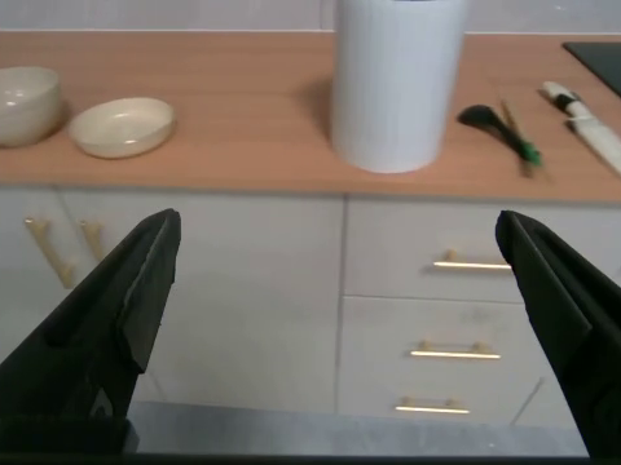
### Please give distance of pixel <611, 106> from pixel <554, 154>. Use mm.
187 mm

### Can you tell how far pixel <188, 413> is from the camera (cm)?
101.6 cm

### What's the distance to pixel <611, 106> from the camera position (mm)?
613 mm

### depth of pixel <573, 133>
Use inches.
21.9 in

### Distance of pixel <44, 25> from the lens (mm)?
934 mm

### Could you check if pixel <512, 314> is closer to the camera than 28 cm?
nope

